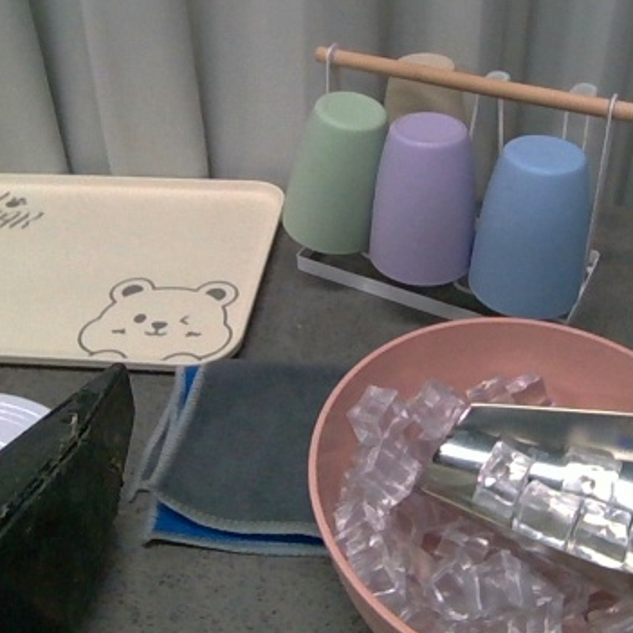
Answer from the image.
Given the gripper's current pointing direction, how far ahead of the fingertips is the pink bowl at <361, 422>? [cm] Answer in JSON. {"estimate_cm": 19}
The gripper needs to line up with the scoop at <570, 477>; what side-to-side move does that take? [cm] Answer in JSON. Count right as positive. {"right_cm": 9}
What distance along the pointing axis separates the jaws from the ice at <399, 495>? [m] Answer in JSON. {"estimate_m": 0.15}
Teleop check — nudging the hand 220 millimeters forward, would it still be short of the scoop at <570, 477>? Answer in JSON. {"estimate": false}
